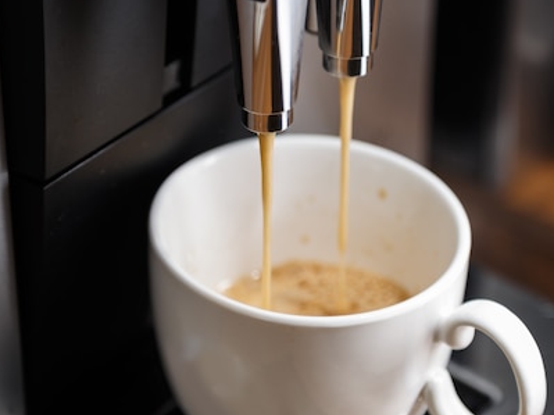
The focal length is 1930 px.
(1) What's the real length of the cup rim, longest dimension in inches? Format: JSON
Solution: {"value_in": 3}
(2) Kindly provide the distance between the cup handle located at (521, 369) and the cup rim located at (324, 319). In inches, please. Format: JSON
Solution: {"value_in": 2}
